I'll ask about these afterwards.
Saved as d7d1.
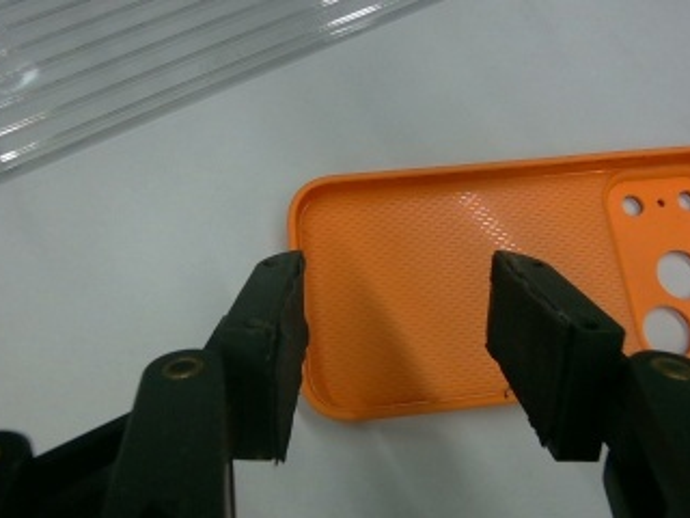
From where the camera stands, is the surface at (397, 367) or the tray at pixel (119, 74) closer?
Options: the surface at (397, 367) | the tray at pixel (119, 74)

the surface at (397, 367)

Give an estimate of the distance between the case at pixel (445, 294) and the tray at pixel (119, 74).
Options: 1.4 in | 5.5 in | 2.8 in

5.5 in

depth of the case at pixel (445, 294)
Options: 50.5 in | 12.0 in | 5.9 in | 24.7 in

5.9 in

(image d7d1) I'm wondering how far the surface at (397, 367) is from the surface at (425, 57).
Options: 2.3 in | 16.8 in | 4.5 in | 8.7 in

4.5 in

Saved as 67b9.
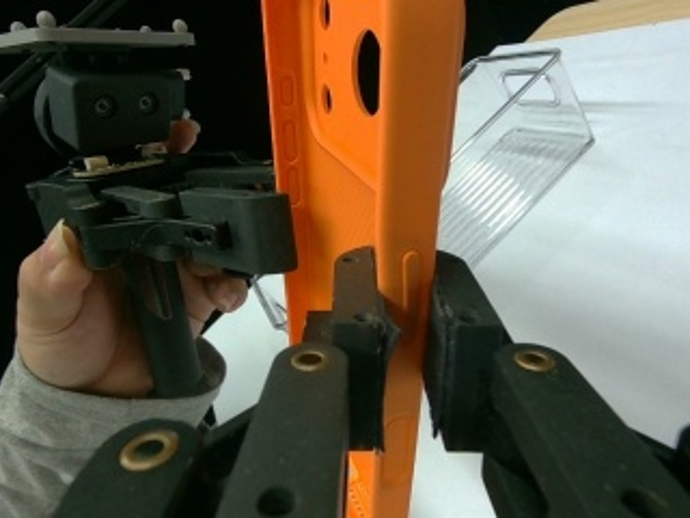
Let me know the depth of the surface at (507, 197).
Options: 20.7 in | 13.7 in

13.7 in

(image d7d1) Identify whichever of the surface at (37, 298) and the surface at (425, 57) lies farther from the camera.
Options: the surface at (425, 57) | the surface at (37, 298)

the surface at (425, 57)

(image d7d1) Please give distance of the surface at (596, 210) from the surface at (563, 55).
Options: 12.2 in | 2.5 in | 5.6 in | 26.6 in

2.5 in

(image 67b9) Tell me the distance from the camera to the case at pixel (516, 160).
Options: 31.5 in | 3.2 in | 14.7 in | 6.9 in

14.7 in

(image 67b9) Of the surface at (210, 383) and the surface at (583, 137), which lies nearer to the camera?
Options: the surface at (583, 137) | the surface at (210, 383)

the surface at (210, 383)

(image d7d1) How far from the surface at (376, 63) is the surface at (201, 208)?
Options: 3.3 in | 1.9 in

3.3 in

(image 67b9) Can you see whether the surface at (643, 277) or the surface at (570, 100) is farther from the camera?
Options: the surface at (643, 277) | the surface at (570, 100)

the surface at (570, 100)

